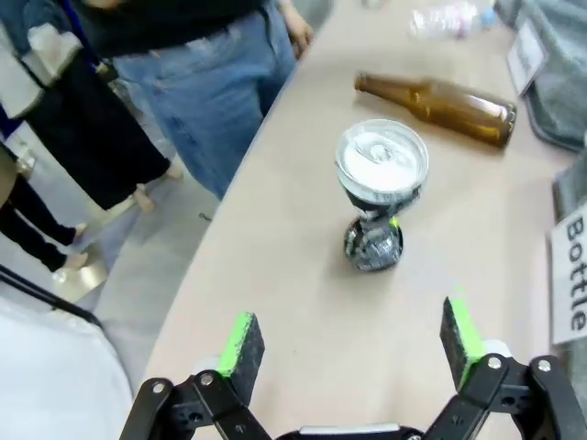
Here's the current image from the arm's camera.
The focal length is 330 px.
Along the camera's viewing axis, the point at <244, 185> is 361mm out.
Measured from the camera, the farther of the point at <146, 330> and the point at <293, 355> is the point at <146, 330>.
The point at <268, 302> and the point at <497, 390> are 229mm apart.
The distance between the lens and the point at <268, 302> is 286mm.
